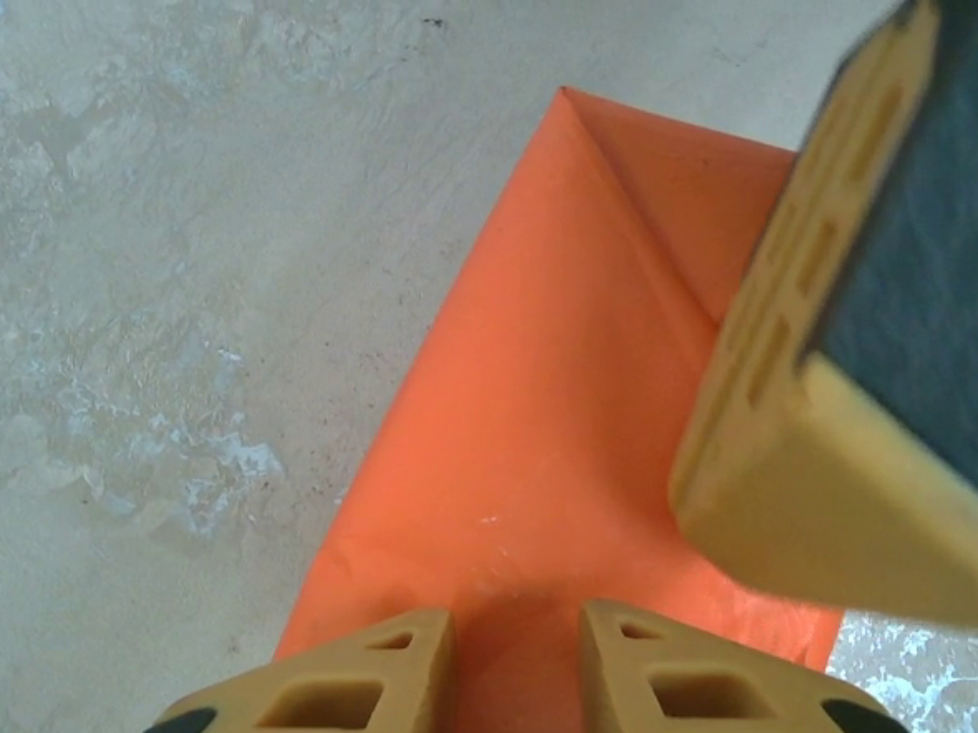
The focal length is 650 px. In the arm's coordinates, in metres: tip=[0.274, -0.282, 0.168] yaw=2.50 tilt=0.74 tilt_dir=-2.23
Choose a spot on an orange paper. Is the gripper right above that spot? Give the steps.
Orange paper: at (531, 415)
Spot straight below the gripper: (512, 629)
Offset right in the image ≈ 0.003 m
Offset up in the image ≈ 0.031 m
Image right, in the arm's axes = (cos(yaw), sin(yaw)) = (cos(2.50), sin(2.50)) = (-0.801, 0.598)
Image up, in the arm's axes = (-sin(yaw), cos(yaw)) = (-0.598, -0.801)
Move = offset right × image right + offset up × image up = 0.003 × (-0.801, 0.598) + 0.031 × (-0.598, -0.801) = (-0.021, -0.023) m
Target = tip + move = (0.274, -0.282) + (-0.021, -0.023) = (0.253, -0.305) m
Length of the move = √((-0.021)² + (-0.023)²) = 0.031 m
Lined up (within 0.02 m)? 0.031 ≥ 0.02, so no
